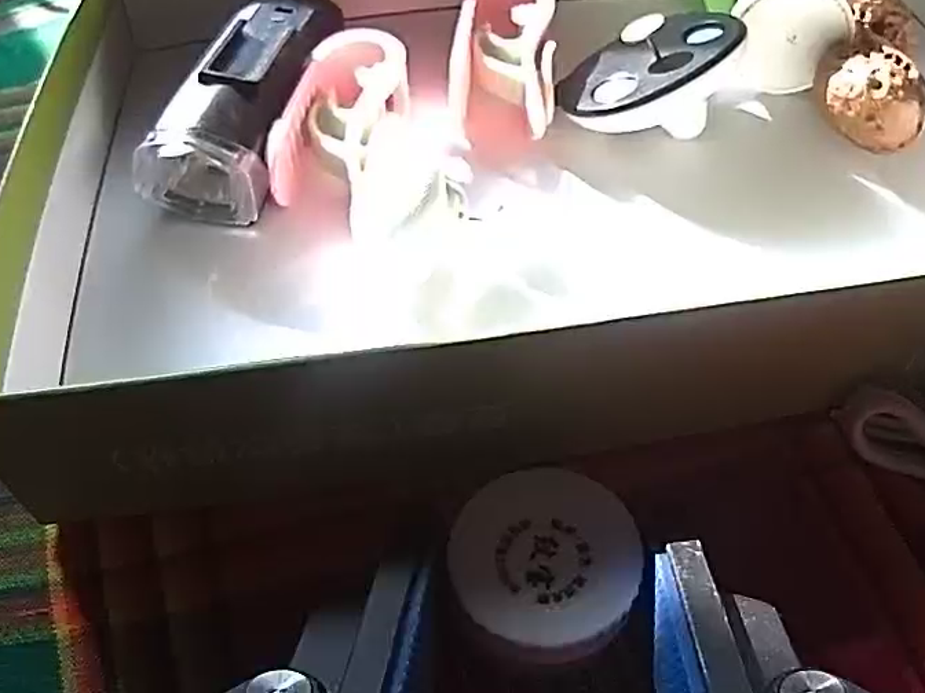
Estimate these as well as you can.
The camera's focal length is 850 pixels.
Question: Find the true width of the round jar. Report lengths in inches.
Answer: 1.0 inches

